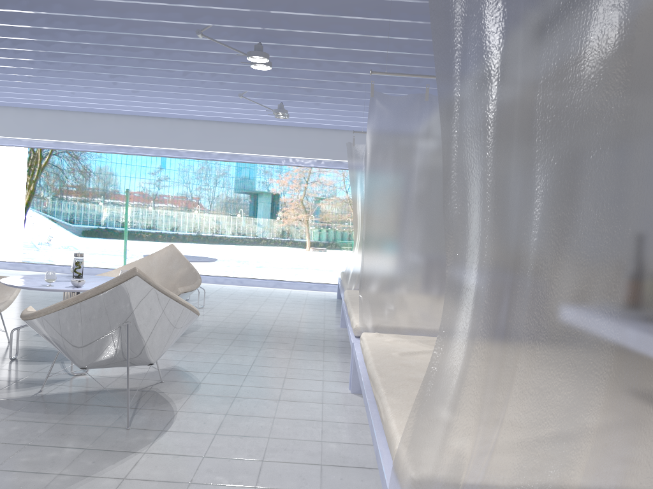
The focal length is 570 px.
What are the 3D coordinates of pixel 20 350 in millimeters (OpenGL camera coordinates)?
(-2126, -738, -3932)

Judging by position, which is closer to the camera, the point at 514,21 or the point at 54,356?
the point at 514,21

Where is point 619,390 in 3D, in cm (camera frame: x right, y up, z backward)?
(66, -33, -128)

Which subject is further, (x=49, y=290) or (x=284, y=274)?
(x=284, y=274)

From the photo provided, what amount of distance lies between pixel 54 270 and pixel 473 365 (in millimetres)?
8654

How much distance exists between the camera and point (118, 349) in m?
2.83

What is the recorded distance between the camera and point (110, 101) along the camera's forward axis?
7.70 meters

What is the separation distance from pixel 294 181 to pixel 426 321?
6998mm

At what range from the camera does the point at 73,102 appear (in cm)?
805

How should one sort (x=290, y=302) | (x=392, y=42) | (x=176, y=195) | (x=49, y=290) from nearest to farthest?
(x=49, y=290) → (x=392, y=42) → (x=290, y=302) → (x=176, y=195)

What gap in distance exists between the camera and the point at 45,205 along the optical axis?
33.7 ft

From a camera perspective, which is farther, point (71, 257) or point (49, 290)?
point (71, 257)

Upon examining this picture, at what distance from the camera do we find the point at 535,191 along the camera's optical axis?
130 centimetres

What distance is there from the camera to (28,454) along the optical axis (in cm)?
230

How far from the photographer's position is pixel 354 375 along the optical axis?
3.46 metres

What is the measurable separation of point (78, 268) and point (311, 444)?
6.73ft

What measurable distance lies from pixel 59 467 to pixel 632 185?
2.21 meters

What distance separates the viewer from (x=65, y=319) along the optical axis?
8.76ft

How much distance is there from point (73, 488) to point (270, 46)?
154 inches

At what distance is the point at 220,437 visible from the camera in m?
2.62

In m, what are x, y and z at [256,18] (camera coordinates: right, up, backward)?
(-0.53, 1.69, -4.22)

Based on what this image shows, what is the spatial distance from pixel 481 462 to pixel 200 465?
1.40 m

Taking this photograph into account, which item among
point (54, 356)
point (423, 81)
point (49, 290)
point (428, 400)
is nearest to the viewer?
point (428, 400)
